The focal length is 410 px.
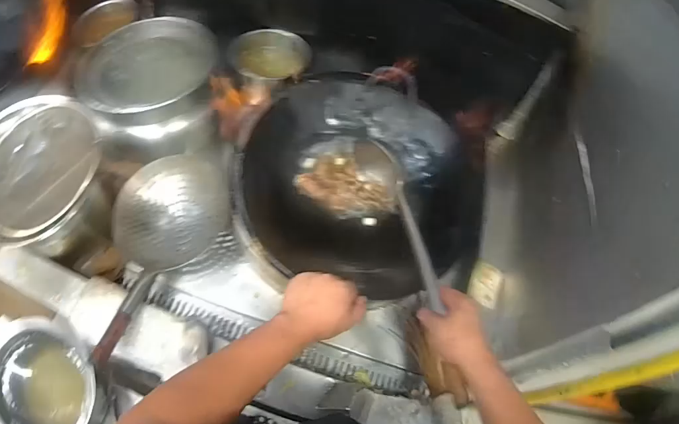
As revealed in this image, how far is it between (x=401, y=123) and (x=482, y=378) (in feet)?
1.782

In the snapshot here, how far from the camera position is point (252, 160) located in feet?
2.263

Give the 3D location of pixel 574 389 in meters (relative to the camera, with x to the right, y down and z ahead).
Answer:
(0.379, 0.265, 0.512)

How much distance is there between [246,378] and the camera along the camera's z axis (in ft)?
1.328

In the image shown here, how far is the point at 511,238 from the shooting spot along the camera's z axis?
2.534 ft

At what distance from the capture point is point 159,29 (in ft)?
2.553

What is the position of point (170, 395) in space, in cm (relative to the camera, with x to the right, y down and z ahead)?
(-15.8, 17.9, 33.8)

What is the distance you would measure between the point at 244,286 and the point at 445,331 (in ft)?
1.319

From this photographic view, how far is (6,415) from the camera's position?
543 millimetres

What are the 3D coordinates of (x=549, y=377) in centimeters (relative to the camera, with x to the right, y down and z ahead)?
(34.9, 25.7, 55.3)

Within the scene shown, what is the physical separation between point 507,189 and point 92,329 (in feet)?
2.828

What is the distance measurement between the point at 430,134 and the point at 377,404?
1.706ft

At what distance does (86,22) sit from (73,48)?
81 millimetres

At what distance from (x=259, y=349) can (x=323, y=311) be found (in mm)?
100

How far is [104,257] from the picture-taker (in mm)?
695

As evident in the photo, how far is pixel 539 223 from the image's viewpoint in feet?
2.213

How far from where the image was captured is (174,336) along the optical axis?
21.46 inches

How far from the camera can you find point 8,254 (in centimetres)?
57.3
